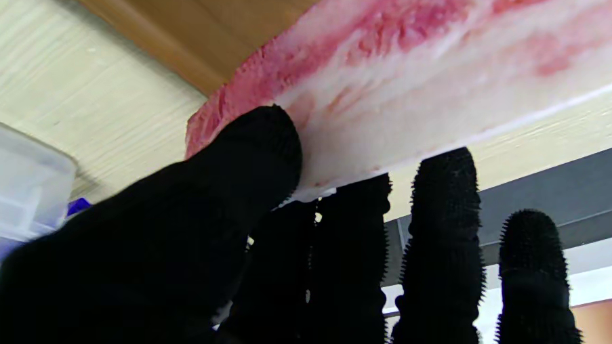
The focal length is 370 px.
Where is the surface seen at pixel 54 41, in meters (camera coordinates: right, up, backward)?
(-0.129, 0.067, -0.191)

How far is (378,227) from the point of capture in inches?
4.72

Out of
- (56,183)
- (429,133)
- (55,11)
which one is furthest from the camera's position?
(56,183)

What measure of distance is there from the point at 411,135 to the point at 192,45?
144 millimetres

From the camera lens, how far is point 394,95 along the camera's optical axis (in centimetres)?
9.4

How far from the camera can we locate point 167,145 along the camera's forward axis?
26.7cm

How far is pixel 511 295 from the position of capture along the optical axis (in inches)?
4.40

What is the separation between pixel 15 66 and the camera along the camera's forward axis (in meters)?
0.20

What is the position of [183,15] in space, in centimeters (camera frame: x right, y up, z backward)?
(-5.8, 7.4, -17.7)

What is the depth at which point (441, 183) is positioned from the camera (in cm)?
11.5

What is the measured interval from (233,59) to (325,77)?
0.358ft

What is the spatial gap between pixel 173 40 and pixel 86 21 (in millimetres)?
41

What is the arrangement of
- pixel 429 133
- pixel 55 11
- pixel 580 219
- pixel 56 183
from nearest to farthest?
pixel 429 133
pixel 55 11
pixel 56 183
pixel 580 219

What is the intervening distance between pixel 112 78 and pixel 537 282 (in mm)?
226

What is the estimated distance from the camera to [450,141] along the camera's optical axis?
0.272 ft

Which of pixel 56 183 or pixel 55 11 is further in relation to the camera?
pixel 56 183

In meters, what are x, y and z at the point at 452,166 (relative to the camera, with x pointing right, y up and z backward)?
(0.045, 0.002, -0.115)

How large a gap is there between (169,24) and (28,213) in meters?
0.15

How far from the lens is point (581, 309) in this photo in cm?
32.3

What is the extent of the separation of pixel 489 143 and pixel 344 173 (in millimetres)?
232

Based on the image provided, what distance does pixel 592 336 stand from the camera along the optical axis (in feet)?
1.01

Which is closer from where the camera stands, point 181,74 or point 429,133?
point 429,133
